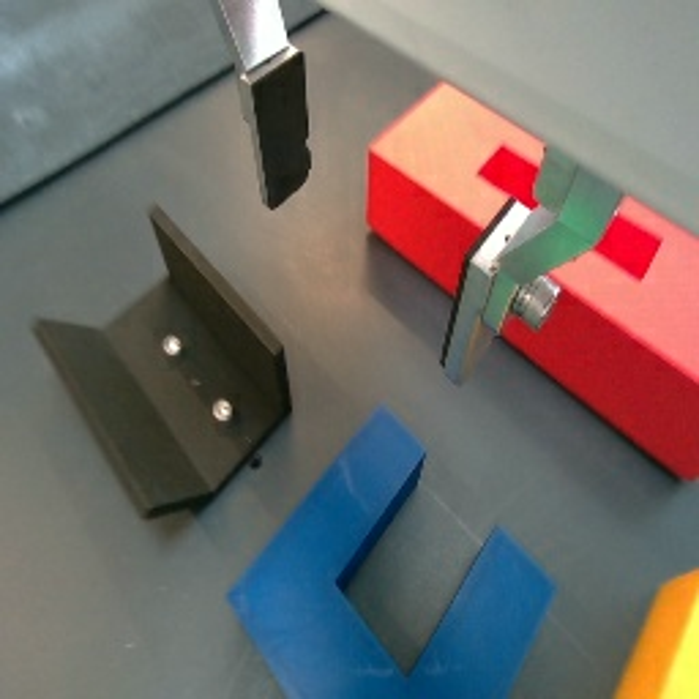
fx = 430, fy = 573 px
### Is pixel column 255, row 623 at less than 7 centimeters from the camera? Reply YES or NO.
NO

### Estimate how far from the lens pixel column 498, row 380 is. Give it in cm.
~26.1 centimeters

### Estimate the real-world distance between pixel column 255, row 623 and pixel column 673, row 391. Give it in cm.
~21.3 centimeters

